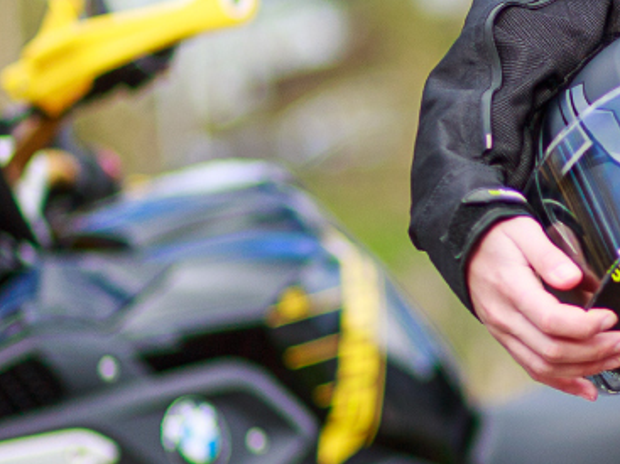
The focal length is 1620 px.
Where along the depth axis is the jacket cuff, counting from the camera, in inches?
approximately 42.1 inches
